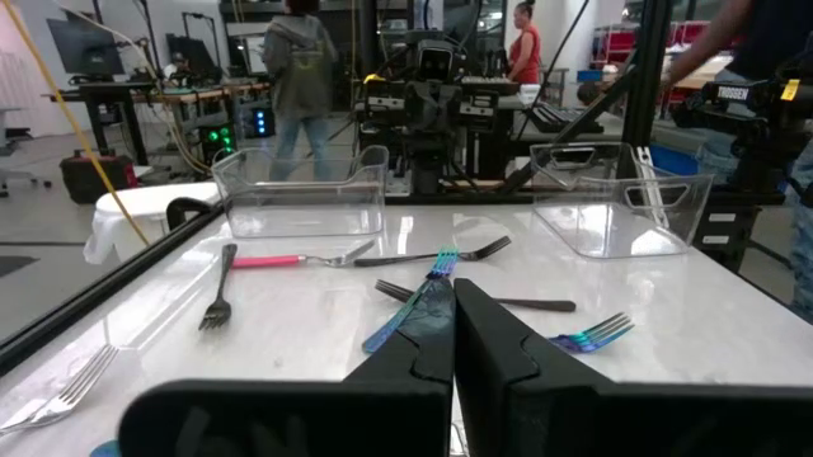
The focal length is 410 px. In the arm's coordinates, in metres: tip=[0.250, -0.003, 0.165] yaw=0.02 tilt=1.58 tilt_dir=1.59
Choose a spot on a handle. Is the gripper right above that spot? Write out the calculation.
Handle: pixel (283, 260)
Where the gripper would land: below the image
Error right in the image ≈ -0.172 m
Error up in the image ≈ 0.378 m
Image right, in the arm's axes = (cos(yaw), sin(yaw)) = (cos(0.02), sin(0.02)) = (1.000, 0.020)
Image up, in the arm's axes = (-sin(yaw), cos(yaw)) = (-0.020, 1.000)
Move = error right × image right + error up × image up = -0.172 × (1.000, 0.020) + 0.378 × (-0.020, 1.000) = (-0.180, 0.375) m
New position = tip + move = (0.250, -0.003) + (-0.180, 0.375) = (0.070, 0.372) m
Distance to move = √((-0.180)² + 0.375²) = 0.416 m
Lined up (within 0.02 m)? 0.416 ≥ 0.02, so no
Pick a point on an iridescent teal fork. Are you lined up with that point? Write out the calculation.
Iridescent teal fork: pixel (447, 255)
Where the gripper would land: below the image
Error right in the image ≈ 0.034 m
Error up in the image ≈ 0.392 m
Image right, in the arm's axes = (cos(yaw), sin(yaw)) = (cos(0.02), sin(0.02)) = (1.000, 0.020)
Image up, in the arm's axes = (-sin(yaw), cos(yaw)) = (-0.020, 1.000)
Move = error right × image right + error up × image up = 0.034 × (1.000, 0.020) + 0.392 × (-0.020, 1.000) = (0.026, 0.393) m
New position = tip + move = (0.250, -0.003) + (0.026, 0.393) = (0.276, 0.390) m
Distance to move = √(0.026² + 0.393²) = 0.394 m
Lined up (within 0.02 m)? 0.394 ≥ 0.02, so no
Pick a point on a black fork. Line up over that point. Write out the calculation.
Black fork: pixel (219, 311)
Where the gripper would land: below the image
Error right in the image ≈ -0.206 m
Error up in the image ≈ 0.264 m
Image right, in the arm's axes = (cos(yaw), sin(yaw)) = (cos(0.02), sin(0.02)) = (1.000, 0.020)
Image up, in the arm's axes = (-sin(yaw), cos(yaw)) = (-0.020, 1.000)
Move = error right × image right + error up × image up = -0.206 × (1.000, 0.020) + 0.264 × (-0.020, 1.000) = (-0.211, 0.260) m
New position = tip + move = (0.250, -0.003) + (-0.211, 0.260) = (0.039, 0.257) m
Distance to move = √((-0.211)² + 0.260²) = 0.335 m
Already lined up (within 0.02 m)? 0.335 ≥ 0.02, so no
